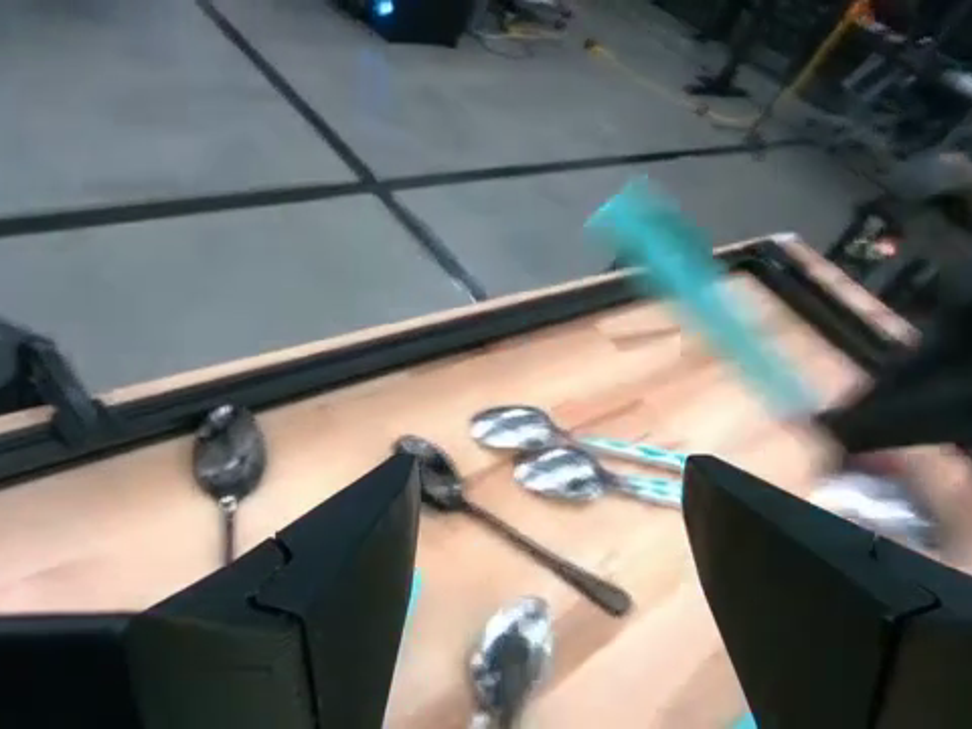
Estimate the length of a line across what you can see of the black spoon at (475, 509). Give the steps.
Real size ≈ 16.2 cm
Edges: (395, 447), (609, 613)
Size in pixels = √((609 - 395)² + (613 - 447)²) = 271 px
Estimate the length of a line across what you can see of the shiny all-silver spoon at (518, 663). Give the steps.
Real size ≈ 4.3 cm
Edges: (470, 663), (549, 663)
Size in pixels = 549 - 470 = 79 px
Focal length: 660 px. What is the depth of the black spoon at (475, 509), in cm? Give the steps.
Depth = focal length × real size / size in pixels = 660 × 16.2 / 271 = 39.5 cm
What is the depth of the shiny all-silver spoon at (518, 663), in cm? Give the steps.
Depth = focal length × real size / size in pixels = 660 × 4.3 / 79 = 35.9 cm
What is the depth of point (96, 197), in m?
1.70
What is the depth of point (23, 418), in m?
0.33
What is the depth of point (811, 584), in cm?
7.1
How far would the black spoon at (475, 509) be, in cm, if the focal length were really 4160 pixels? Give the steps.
Depth = focal length × real size / size in pixels = 4160 × 16.2 / 271 = 248.7 cm
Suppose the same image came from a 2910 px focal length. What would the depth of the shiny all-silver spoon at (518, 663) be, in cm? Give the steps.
Depth = focal length × real size / size in pixels = 2910 × 4.3 / 79 = 158.4 cm
